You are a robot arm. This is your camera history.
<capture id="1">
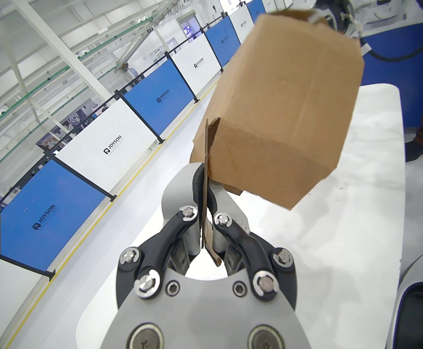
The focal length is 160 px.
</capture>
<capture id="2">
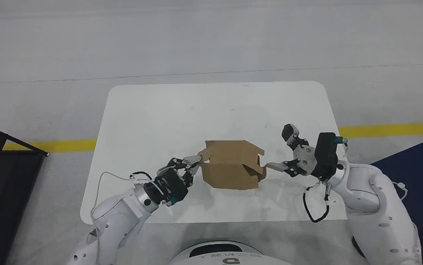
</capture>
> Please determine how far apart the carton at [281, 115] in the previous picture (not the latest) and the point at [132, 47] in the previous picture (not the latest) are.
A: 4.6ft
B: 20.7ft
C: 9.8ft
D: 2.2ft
B
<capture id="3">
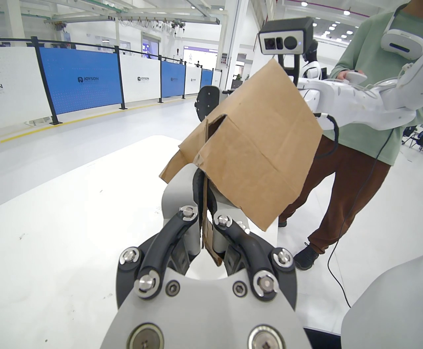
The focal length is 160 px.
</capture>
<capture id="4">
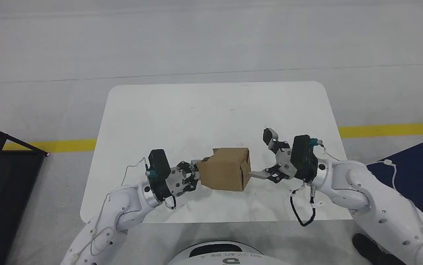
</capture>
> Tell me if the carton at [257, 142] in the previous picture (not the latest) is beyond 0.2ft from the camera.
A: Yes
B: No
A
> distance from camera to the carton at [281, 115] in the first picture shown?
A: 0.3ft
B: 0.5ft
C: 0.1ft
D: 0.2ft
A
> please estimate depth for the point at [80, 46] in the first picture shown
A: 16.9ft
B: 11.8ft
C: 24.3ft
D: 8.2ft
B
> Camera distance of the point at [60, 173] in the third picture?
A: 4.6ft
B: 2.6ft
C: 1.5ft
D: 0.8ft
A
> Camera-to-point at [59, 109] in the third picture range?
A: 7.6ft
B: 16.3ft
A
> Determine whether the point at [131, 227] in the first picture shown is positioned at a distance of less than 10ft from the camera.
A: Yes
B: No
A
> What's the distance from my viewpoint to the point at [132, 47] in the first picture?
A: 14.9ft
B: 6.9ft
A
